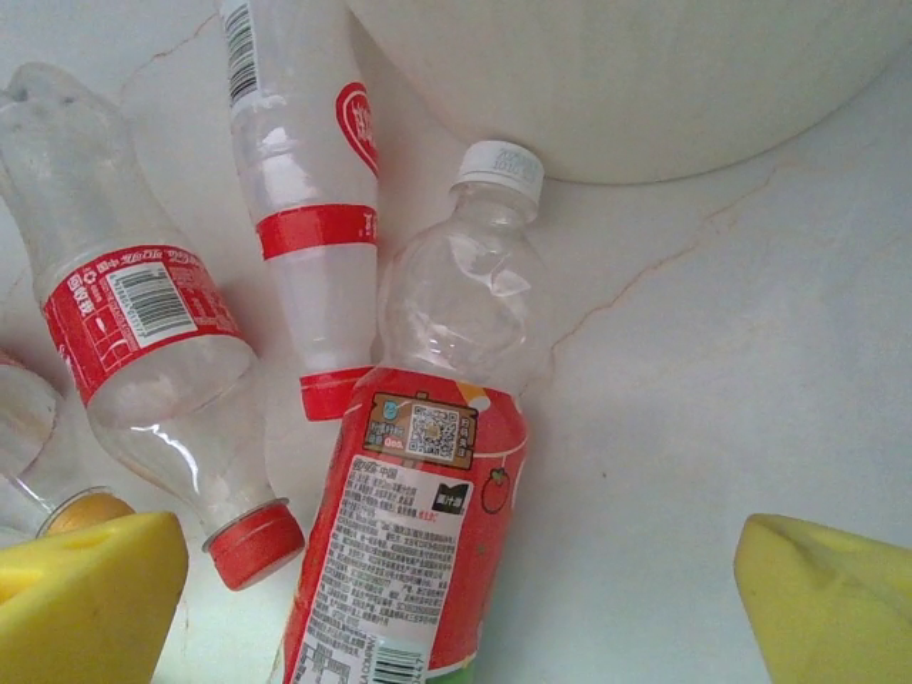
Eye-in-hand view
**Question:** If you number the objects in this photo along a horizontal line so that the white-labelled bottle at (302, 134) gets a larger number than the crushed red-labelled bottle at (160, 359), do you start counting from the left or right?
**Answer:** Left.

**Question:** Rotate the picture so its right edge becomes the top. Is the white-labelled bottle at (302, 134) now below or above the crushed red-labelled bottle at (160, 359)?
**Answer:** Above.

